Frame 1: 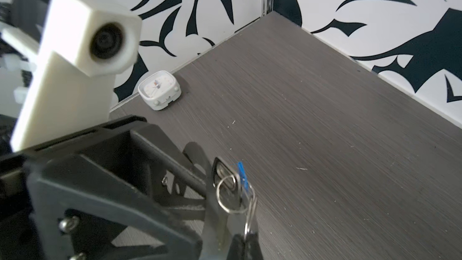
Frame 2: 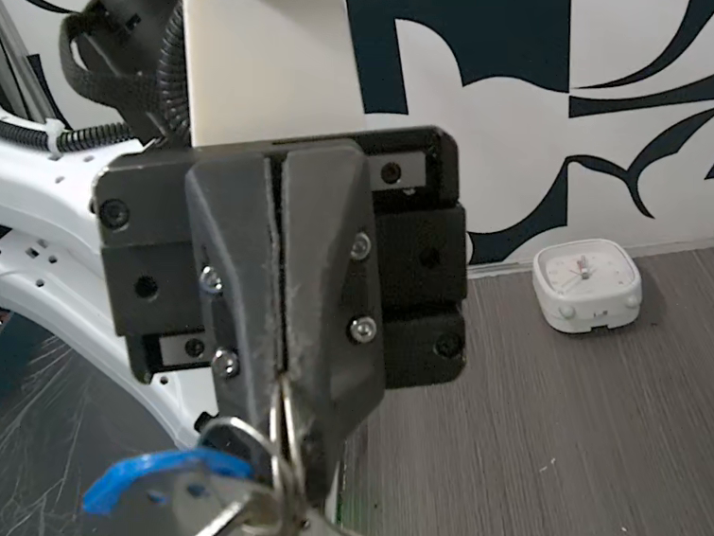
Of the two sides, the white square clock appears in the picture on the right.
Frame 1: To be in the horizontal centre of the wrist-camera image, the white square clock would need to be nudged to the right.
